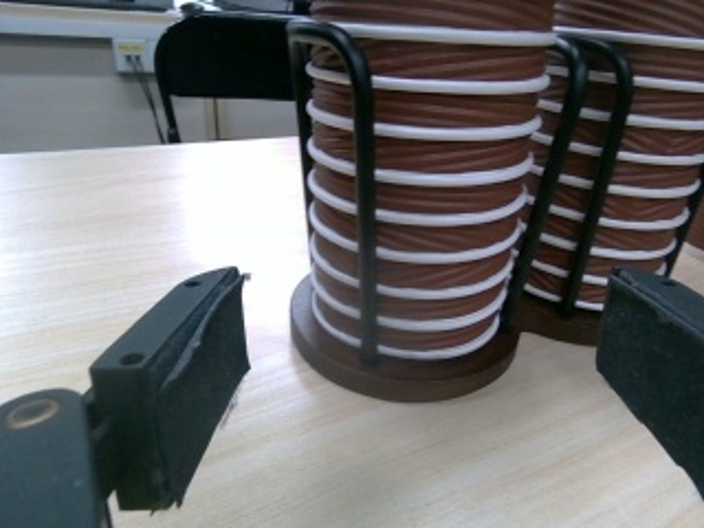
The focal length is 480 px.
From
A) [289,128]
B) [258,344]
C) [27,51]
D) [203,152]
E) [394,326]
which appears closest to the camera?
[394,326]

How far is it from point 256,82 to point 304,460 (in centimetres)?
99.0

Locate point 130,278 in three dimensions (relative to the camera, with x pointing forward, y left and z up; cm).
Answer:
(25.7, 11.7, -0.8)

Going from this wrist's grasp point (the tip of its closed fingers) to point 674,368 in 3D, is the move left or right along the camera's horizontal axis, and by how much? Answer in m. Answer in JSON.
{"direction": "right", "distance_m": 0.038}

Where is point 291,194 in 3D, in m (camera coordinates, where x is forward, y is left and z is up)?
(0.386, 0.048, 0.056)

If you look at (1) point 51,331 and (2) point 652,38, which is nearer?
(2) point 652,38

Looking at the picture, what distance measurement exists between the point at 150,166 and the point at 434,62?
361mm

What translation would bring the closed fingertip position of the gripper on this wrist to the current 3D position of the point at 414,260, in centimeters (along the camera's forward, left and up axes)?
(5.3, -0.6, 0.8)

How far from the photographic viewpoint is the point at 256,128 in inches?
60.82

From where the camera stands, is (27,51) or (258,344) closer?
(258,344)

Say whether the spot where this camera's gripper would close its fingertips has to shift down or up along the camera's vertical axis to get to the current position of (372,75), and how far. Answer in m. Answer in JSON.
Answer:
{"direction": "up", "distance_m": 0.063}

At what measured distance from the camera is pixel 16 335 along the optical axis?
0.211m

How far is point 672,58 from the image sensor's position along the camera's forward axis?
171 millimetres

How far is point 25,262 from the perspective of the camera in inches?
10.52

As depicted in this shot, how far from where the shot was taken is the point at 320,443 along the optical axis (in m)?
0.166

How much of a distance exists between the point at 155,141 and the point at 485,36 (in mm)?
1524

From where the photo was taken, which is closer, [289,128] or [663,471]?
[663,471]

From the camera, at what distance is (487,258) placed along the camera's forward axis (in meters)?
0.174

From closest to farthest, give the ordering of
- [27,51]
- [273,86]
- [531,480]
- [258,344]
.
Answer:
[531,480] < [258,344] < [273,86] < [27,51]

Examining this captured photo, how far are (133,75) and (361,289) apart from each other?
4.812 feet

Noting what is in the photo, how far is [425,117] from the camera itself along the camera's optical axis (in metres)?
0.145

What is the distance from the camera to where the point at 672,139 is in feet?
0.602

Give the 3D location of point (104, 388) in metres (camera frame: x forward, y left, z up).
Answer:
(0.067, 0.034, -0.017)

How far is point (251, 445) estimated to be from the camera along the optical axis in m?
0.164

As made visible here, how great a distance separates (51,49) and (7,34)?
93 mm

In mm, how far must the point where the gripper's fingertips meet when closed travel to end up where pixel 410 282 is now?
60
